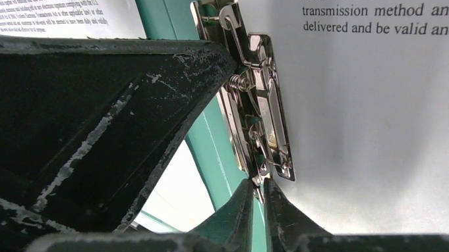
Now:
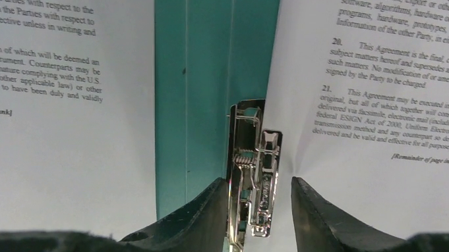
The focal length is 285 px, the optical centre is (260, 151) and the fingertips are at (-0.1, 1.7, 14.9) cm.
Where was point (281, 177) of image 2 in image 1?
[286, 100]
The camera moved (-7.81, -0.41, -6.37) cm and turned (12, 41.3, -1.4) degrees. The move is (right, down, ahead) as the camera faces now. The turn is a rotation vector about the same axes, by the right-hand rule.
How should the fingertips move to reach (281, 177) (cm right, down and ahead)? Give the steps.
Same point in image 1: (286, 100)
Lens distortion: small
Corrected for the turn = (286, 100) rotated by (-12, -41.3, 1.4) degrees = (54, 156)
Shift in x = 54 - 281 = -227 px
Pixels from centre = 54 - 260 = -206 px
Depth = (focal length * move right - pixels from centre * move ahead) / shift = (285 * (-7.81) - (-206) * (-6.37)) / (-227) = (-2225.85 - 1312.22) / (-227) = -3538.07 / (-227) = 15.6 cm
Right of the camera = (x - centre x) * depth / focal length = (281 - 260) * 15.6 / 285 = 1.1 cm
Down from the camera = (y - centre y) * depth / focal length = (177 - 151) * 15.6 / 285 = 1.4 cm
Offset = (right, down, depth) - fingertips = (1.1, 1.4, 15.6) - (-0.1, 1.7, 14.9) = (1.2, -0.3, 0.7) cm
Between the fingers? maybe
